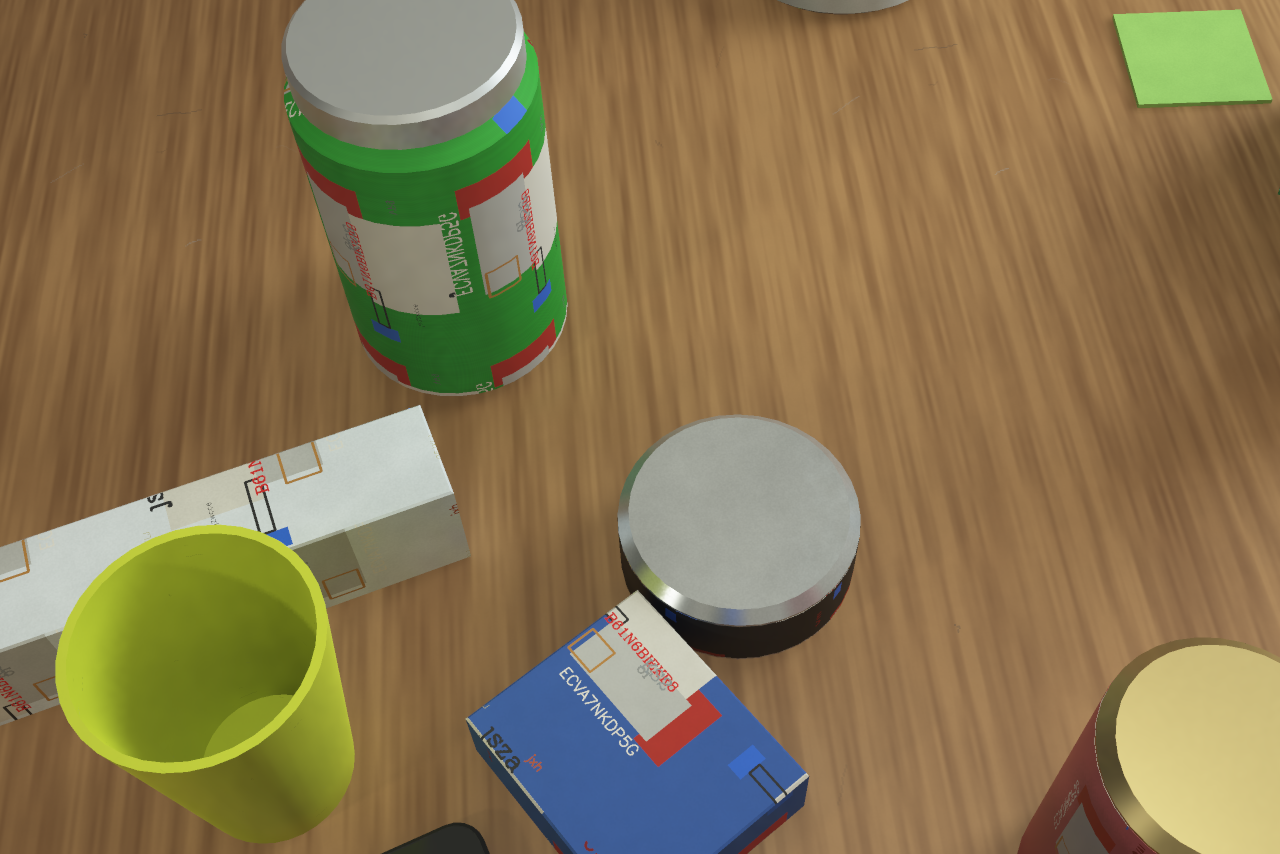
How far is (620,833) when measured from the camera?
1.485 feet

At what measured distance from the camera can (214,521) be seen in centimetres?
49.9

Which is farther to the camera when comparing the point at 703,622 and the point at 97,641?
the point at 703,622

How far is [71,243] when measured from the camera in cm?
63.3

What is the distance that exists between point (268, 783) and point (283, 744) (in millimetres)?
23

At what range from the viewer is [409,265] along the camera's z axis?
0.508 m

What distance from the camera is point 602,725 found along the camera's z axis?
0.472m

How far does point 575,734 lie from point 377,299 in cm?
17.5

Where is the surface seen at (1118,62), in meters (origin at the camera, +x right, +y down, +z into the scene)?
(0.220, -0.168, 0.672)

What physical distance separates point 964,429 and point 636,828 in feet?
0.686

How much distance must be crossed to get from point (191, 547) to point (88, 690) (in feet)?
0.164

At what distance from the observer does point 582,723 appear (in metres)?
0.473

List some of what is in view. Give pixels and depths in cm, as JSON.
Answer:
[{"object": "tile", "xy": [1191, 59], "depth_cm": 66.8}, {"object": "box", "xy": [636, 746], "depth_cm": 46.8}]

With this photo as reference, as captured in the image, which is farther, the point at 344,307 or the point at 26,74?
the point at 26,74

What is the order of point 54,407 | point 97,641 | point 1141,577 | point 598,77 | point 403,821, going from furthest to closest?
point 598,77 > point 54,407 > point 1141,577 > point 403,821 > point 97,641

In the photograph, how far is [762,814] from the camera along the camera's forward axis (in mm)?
455

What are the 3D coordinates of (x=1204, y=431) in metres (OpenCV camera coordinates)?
(0.217, 0.002, 0.561)

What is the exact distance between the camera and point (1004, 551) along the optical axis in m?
0.535
